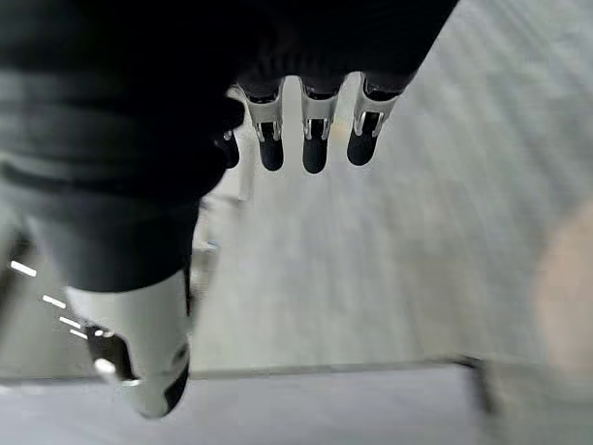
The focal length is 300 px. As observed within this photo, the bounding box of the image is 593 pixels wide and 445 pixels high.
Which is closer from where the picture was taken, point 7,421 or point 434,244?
point 7,421

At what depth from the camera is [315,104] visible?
5.89 inches

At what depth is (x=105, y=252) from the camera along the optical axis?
0.229 ft

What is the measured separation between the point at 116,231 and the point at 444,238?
923mm

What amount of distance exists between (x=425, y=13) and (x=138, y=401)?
0.14m

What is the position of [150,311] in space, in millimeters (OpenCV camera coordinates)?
(-41, 25, 84)

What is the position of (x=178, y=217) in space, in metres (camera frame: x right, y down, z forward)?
(-0.030, -0.001, 0.077)

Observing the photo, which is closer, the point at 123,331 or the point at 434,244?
the point at 123,331

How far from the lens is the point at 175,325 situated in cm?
9.4

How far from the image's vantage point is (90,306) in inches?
3.04

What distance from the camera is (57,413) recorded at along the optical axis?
0.45m

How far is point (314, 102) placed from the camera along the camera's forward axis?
149 millimetres

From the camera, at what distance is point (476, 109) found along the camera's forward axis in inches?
36.23

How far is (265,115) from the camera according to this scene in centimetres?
15.0

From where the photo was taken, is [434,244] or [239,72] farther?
[434,244]

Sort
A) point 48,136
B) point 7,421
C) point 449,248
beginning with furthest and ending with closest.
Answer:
point 449,248 → point 7,421 → point 48,136

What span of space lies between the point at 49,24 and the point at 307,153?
151 millimetres

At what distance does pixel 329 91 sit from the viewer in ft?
0.40

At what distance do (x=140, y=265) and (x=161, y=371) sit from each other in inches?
1.79

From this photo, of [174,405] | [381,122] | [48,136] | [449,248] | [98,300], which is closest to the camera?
[48,136]

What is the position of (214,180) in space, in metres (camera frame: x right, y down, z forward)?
(-0.020, -0.010, 0.076)

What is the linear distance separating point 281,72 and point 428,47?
0.122ft
